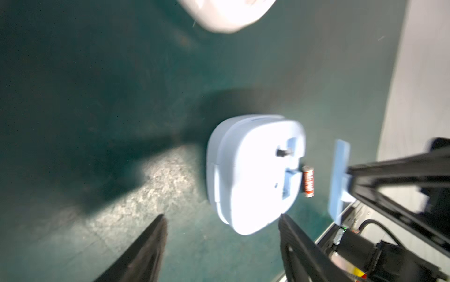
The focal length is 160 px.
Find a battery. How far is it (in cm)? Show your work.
Pixel: (308, 170)
Edges: (307, 165), (308, 197)
Apparent size = √((308 - 307)² + (197 - 165)²) = 32 px
Real size ≈ 4.9 cm
Depth = focal length × real size / apparent size = 160 × 4.9 / 32 = 24.5 cm
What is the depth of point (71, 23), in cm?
7.6
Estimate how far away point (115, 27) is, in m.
0.086
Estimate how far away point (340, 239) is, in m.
0.371
